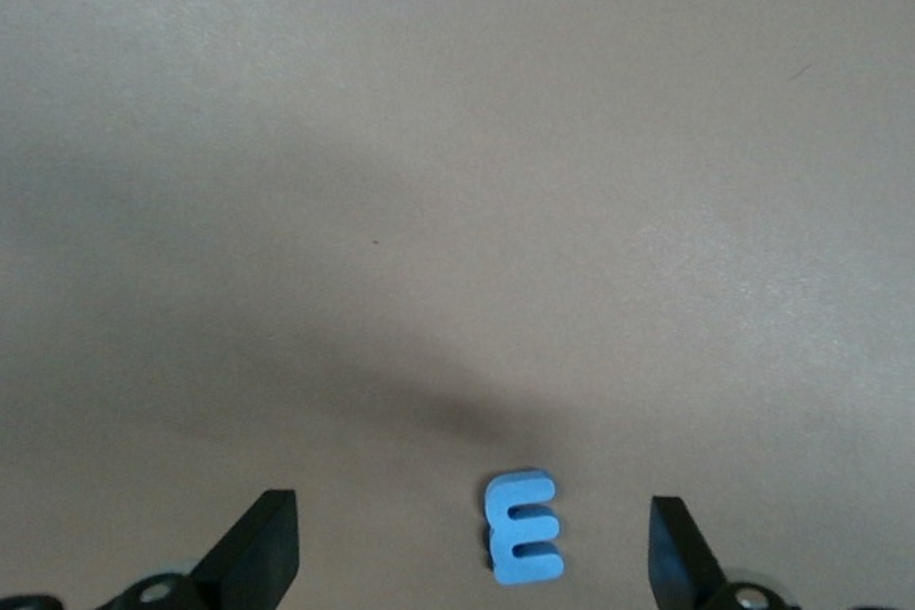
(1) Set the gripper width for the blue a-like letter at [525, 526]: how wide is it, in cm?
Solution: 2.2 cm
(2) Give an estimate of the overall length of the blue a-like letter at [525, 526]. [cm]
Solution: 3.8 cm
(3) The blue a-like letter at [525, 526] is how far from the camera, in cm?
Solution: 20.7 cm
